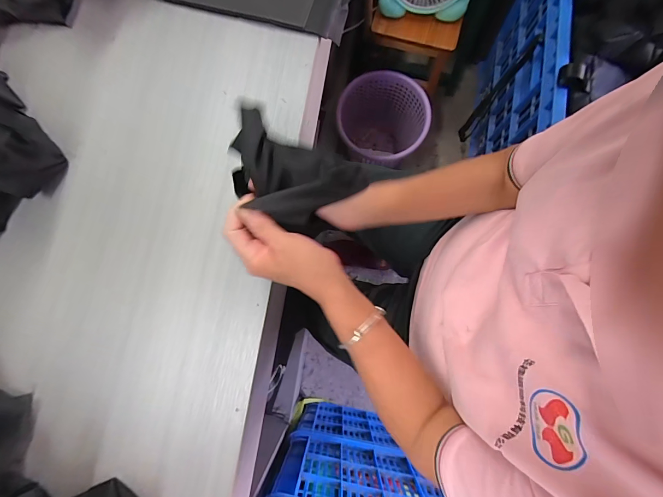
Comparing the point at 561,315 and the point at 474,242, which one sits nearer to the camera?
the point at 561,315

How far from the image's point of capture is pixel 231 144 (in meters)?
0.421

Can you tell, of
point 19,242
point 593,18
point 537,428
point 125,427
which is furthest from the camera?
point 593,18

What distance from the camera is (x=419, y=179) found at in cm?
38.9

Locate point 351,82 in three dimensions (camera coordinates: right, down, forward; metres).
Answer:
(0.059, -0.496, 0.969)

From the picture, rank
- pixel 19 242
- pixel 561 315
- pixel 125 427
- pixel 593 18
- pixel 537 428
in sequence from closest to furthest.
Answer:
pixel 537 428, pixel 561 315, pixel 125 427, pixel 19 242, pixel 593 18

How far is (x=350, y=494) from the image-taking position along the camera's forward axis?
604 millimetres

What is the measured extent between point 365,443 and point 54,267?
0.735 metres

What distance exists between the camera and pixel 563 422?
19.8cm

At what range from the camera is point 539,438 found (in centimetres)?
21.7

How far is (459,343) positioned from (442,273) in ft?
0.353

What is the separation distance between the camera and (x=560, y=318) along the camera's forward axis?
0.247 meters

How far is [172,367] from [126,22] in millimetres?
544

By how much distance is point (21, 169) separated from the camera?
1.345 ft

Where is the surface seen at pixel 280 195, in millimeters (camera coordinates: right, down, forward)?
(-51, -54, 330)

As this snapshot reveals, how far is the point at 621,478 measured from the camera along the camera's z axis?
165mm

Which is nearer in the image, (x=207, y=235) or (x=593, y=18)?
(x=207, y=235)

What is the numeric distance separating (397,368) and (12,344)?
50.2cm

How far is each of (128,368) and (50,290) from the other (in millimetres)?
159

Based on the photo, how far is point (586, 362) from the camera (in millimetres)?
216

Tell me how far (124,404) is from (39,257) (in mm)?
242

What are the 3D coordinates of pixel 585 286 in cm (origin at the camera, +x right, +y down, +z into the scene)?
(17.2, 2.6, 22.0)

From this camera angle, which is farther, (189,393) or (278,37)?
(278,37)
